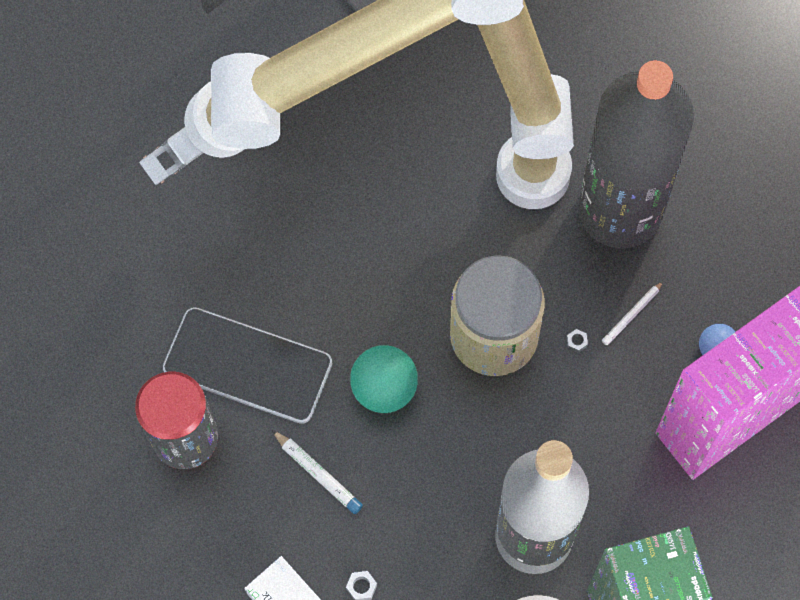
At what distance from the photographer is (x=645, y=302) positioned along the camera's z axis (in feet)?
6.26

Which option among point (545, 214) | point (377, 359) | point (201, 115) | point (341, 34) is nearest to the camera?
point (341, 34)

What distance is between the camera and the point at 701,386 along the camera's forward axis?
5.452 feet

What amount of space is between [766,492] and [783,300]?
24.9cm

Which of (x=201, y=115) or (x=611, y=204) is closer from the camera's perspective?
(x=201, y=115)

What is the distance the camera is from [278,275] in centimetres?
193.0

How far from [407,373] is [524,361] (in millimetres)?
124

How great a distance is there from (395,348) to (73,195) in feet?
1.27

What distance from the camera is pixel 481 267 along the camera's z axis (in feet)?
5.91

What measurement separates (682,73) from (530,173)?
225 mm

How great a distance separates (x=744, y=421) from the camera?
5.685 ft

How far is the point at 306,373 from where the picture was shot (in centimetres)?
188.7

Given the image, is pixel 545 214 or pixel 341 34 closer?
pixel 341 34

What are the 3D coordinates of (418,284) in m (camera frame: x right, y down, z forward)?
(0.019, -0.016, 1.925)

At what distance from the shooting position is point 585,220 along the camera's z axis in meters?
1.93

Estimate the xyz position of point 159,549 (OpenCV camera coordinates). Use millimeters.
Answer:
(-235, 243, 1838)

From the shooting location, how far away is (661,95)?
1.66 metres
